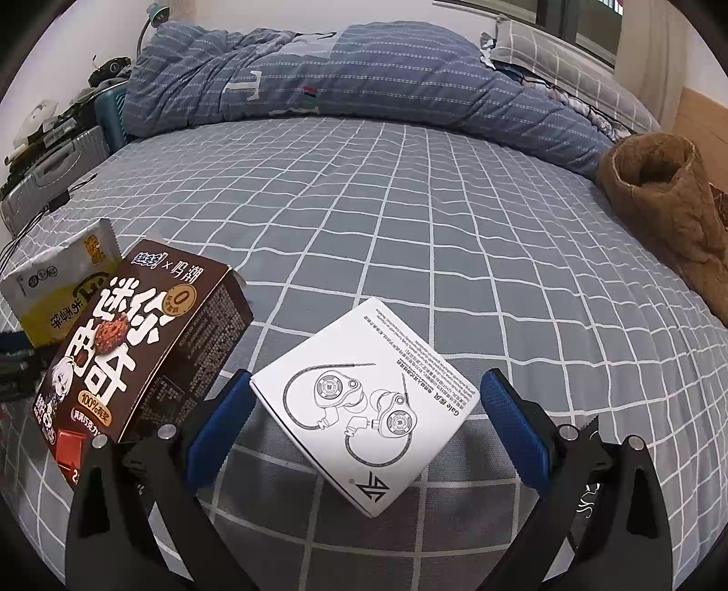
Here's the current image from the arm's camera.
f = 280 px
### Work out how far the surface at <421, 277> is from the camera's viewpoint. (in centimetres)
20.7

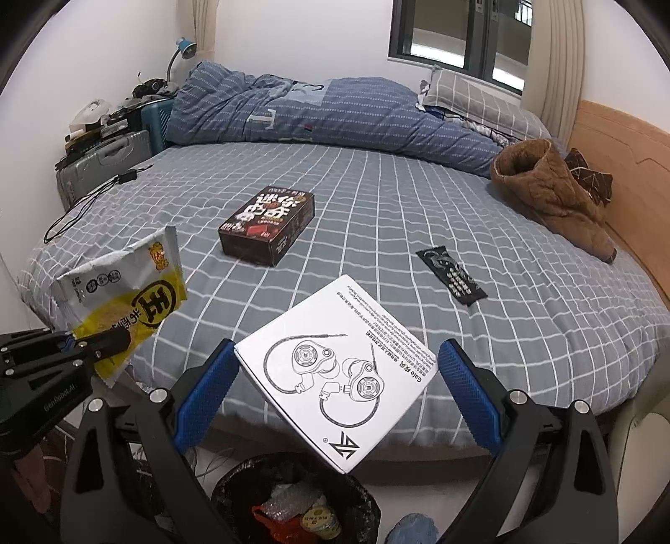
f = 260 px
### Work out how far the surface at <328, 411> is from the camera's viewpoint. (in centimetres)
9.1

